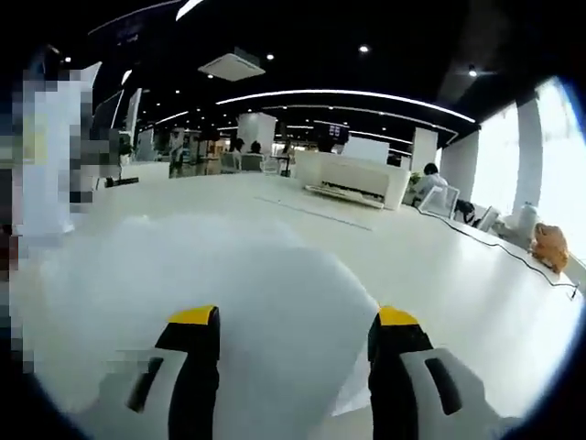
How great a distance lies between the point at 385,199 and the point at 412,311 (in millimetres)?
549

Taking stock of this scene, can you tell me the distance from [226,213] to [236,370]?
0.293 m

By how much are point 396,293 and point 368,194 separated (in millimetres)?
557

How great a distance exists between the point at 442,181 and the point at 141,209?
2.960 meters

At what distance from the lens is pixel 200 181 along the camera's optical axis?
0.664m

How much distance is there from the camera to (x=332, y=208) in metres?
0.485

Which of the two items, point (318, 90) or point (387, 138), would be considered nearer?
point (318, 90)

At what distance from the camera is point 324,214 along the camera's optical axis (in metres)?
0.410

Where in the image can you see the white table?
(458, 302)

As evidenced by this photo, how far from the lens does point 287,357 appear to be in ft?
0.311

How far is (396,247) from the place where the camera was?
0.285 meters

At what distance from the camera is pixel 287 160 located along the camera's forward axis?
3.548 meters

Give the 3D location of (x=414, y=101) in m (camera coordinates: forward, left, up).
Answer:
(2.732, -2.441, 2.452)

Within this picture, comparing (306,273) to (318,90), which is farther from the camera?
(318,90)

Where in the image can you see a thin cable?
(511, 254)

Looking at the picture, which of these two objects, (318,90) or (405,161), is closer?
(318,90)

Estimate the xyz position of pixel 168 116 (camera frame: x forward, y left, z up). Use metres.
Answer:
(4.427, 3.887, 3.319)

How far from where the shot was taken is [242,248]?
221 mm

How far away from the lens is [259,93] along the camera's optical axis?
4014 mm
